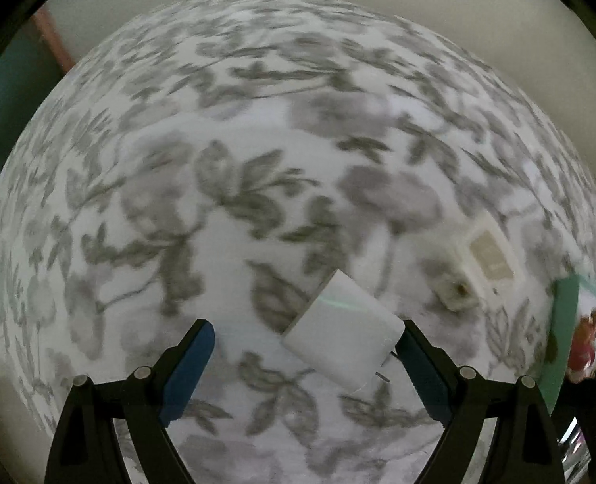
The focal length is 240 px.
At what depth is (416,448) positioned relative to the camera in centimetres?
9.7

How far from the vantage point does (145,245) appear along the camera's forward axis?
0.130 meters

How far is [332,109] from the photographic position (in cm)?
15.0

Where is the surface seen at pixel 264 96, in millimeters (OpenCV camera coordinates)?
(-25, -111, 161)

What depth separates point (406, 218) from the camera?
0.135 meters

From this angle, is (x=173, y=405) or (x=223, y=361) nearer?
(x=173, y=405)

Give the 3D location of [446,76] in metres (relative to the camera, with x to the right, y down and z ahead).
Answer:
(0.154, -0.178, 0.178)

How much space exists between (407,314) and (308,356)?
0.062 metres

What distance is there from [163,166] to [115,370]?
140mm

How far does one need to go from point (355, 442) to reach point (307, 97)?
220 millimetres

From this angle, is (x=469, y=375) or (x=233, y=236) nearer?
(x=469, y=375)

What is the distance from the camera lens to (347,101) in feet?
0.497

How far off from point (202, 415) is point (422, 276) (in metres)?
0.150

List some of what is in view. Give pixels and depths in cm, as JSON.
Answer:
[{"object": "white power adapter", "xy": [344, 337], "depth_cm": 9.7}, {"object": "white plastic clip", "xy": [479, 265], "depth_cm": 11.5}, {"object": "flowered bedspread", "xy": [233, 206], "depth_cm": 13.6}]

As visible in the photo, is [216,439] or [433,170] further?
[433,170]

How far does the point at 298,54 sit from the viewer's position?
178 mm

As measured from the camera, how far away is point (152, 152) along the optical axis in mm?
146

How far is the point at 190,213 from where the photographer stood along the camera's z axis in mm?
135
